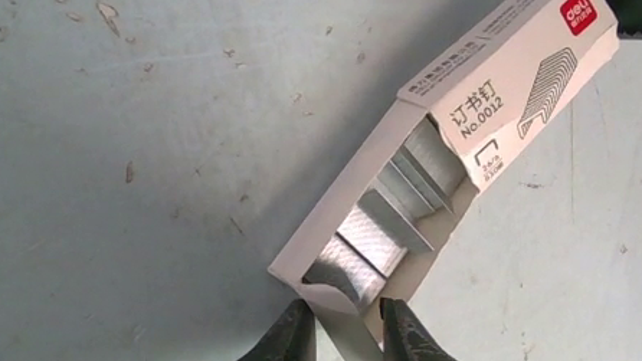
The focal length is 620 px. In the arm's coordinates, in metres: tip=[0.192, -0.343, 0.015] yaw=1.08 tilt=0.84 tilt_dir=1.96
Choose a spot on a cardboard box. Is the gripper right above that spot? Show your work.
Cardboard box: pixel (474, 107)
Where the gripper would land: (346, 311)
Gap right in the picture ≈ 0.028 m
Gap up in the picture ≈ 0.048 m
Picture right, in the arm's axes = (cos(yaw), sin(yaw)) = (cos(1.08), sin(1.08)) = (0.471, 0.882)
Picture up, in the arm's axes = (-sin(yaw), cos(yaw)) = (-0.882, 0.471)
Move = gap right × picture right + gap up × picture up = 0.028 × (0.471, 0.882) + 0.048 × (-0.882, 0.471) = (-0.029, 0.047) m
Target = tip + move = (0.192, -0.343) + (-0.029, 0.047) = (0.163, -0.296) m
Distance to move = √((-0.029)² + 0.047²) = 0.055 m
Lined up (within 0.02 m)? 0.055 ≥ 0.02, so no
